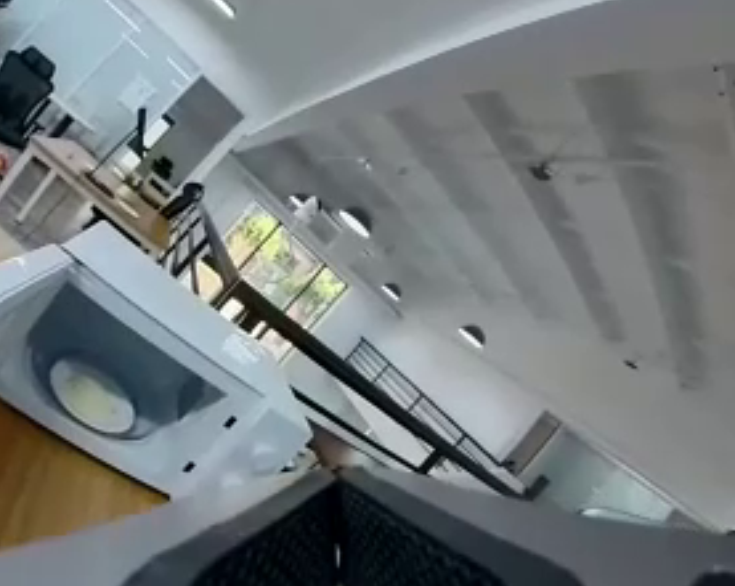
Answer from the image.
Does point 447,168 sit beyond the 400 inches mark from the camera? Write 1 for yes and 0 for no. 0
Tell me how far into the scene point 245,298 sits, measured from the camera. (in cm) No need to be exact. about 145 centimeters
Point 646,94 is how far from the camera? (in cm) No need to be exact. about 227 centimeters
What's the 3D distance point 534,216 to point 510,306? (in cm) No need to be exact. about 238 centimeters
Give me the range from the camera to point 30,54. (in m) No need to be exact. about 2.26 meters
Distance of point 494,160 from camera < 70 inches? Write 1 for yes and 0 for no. 0
